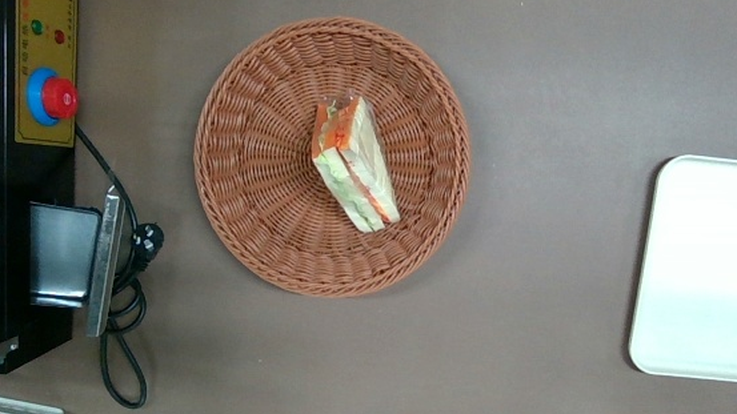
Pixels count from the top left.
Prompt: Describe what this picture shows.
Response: A sandwich sits in a round woven basket on a grey-brown surface, with a white tray on the right and a black machine with a coiled cable on the left.

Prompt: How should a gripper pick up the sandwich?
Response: Gently, without squashing it

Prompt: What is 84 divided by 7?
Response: 12

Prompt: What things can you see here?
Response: Basket, sandwich, white tray, black machine, red button, black cable and plug

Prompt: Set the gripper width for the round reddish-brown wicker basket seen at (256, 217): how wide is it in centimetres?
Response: around 29.2 centimetres

